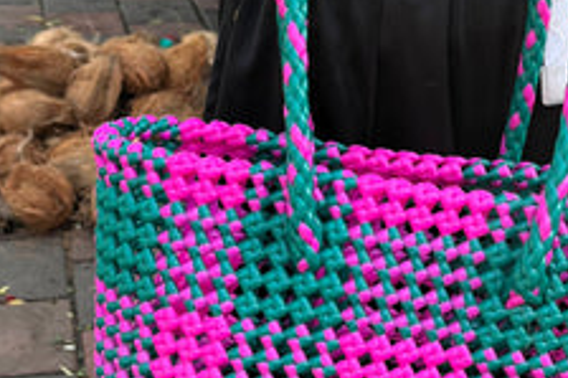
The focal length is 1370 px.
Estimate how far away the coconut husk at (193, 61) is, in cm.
392.8
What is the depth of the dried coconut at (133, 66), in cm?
387.5
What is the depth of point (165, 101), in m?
3.723
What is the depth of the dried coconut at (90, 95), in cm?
374.8
